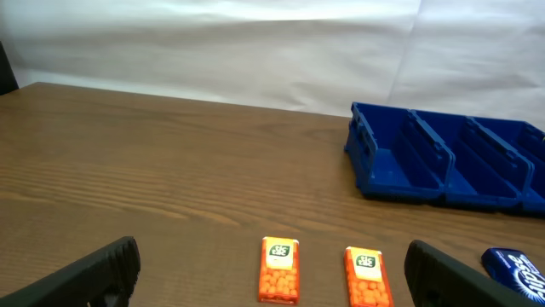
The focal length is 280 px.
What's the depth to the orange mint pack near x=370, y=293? about 249mm
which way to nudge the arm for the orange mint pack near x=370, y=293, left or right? right
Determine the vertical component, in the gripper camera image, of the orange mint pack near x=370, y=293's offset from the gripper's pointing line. down 149mm
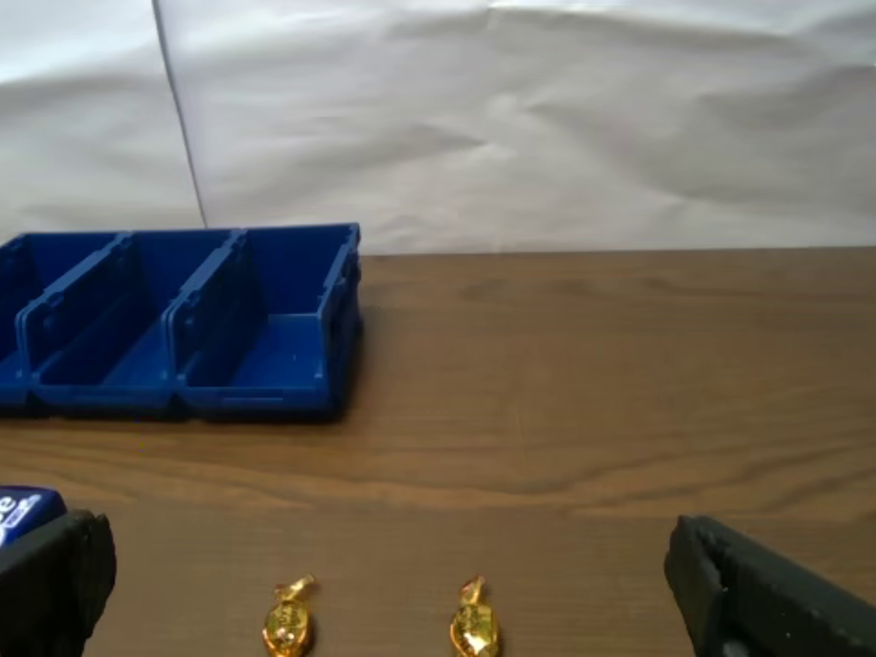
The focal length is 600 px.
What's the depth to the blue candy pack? about 304mm
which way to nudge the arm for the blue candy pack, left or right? left
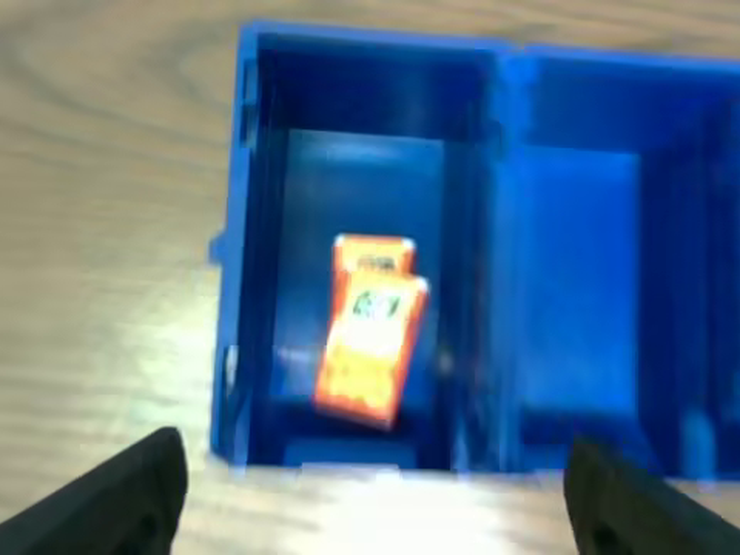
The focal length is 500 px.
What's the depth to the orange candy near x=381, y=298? about 211mm
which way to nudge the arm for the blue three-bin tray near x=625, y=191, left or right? right
